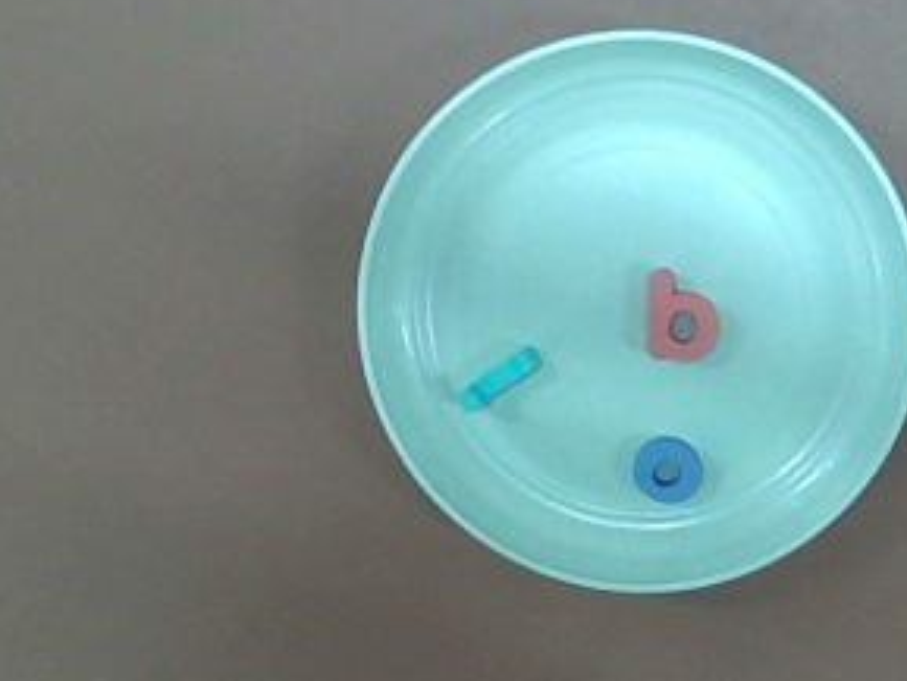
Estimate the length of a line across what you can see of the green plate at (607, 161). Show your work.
Actual size ≈ 19.6 cm
Opposite edges: (641, 32), (641, 591)
Size in pixels = 591 - 32 = 559 px
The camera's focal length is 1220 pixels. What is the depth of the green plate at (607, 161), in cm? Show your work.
Depth = focal length * actual size / size in pixels = 1220 * 19.6 / 559 = 42.8 cm
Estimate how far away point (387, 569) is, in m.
0.49
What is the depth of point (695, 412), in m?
0.45
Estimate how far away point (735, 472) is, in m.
0.46
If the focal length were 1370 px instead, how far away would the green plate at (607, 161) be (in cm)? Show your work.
Depth = focal length * actual size / size in pixels = 1370 * 19.6 / 559 = 48.0 cm
